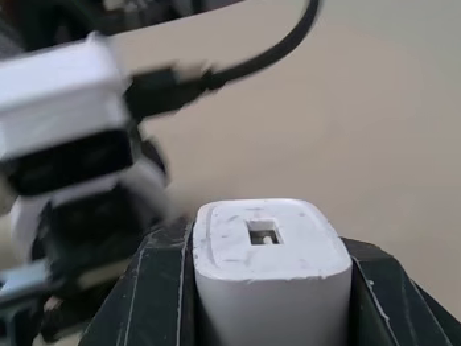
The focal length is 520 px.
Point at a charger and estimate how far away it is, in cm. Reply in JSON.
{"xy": [272, 329], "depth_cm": 6.9}
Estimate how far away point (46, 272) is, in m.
0.185
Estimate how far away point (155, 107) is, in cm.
18.6
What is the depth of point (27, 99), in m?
0.150
